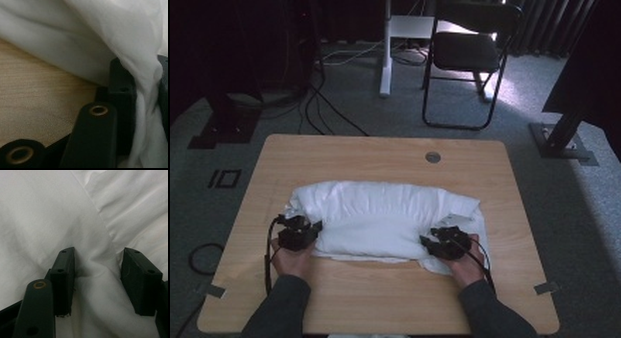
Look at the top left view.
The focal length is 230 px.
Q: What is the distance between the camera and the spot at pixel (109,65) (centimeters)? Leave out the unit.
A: 9.8
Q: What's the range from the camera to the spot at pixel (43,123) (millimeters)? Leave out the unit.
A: 94
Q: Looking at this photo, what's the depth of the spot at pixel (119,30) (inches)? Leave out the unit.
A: 3.4
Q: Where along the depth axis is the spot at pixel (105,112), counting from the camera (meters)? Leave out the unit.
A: 0.070
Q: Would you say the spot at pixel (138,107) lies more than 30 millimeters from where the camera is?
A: Yes
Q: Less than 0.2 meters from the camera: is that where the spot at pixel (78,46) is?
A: Yes
